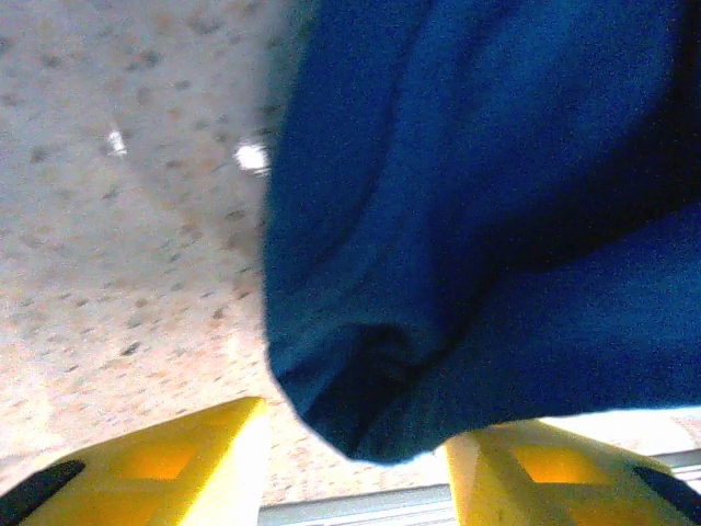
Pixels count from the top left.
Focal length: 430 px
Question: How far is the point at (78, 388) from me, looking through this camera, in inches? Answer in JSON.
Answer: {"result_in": 5}

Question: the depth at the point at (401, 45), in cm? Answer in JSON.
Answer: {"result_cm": 7}

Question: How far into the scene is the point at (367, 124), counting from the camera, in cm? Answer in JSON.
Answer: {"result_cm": 7}

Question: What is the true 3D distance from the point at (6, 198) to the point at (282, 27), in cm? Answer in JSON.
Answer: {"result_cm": 6}

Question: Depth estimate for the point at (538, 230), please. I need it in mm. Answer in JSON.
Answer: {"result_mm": 90}

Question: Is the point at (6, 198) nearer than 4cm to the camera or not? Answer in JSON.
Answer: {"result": false}

